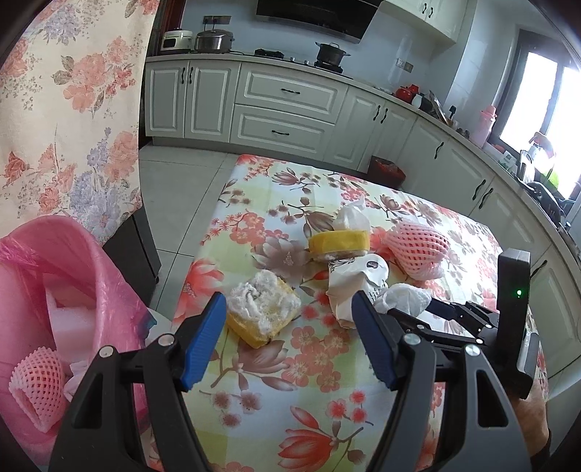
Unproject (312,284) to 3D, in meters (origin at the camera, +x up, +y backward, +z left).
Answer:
(-0.056, -0.252, -0.026)

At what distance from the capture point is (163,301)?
29.71 inches

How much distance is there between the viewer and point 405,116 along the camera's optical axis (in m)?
1.351

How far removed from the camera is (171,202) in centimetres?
114.9

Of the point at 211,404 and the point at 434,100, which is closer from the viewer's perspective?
the point at 211,404

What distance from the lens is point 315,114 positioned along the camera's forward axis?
4.612 feet

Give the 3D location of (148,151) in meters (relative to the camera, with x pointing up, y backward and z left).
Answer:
(0.698, -1.482, 1.160)

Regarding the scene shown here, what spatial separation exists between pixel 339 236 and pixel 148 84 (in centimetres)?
182.9

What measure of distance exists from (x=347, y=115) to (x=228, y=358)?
5.331 ft

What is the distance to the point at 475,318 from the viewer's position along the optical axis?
0.166 metres

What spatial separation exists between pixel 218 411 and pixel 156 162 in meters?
1.714

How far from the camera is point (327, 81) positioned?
1.232 metres

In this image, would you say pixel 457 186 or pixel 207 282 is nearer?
pixel 207 282

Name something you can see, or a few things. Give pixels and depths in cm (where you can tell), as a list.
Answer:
- pink bin (46, 291)
- yellow sponge (261, 313): 18.7 cm

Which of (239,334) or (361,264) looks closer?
(239,334)

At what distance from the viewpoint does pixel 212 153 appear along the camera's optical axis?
62.81 inches

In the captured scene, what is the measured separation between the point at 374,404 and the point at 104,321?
241mm

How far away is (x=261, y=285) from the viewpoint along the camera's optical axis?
0.204 metres
